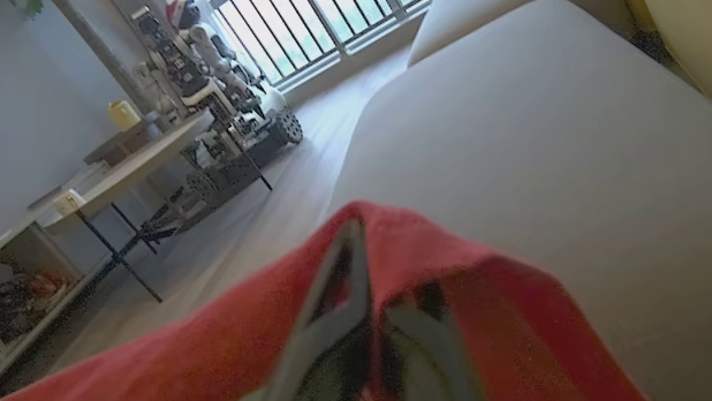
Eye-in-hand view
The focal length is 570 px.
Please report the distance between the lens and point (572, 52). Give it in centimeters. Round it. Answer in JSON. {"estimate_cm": 85}
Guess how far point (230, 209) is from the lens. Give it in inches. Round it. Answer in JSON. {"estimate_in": 107}
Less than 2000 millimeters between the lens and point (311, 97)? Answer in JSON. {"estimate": false}
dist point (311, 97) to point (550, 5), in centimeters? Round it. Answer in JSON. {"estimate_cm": 281}
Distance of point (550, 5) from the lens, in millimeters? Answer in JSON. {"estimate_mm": 1144}
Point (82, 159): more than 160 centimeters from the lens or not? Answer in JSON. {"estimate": true}
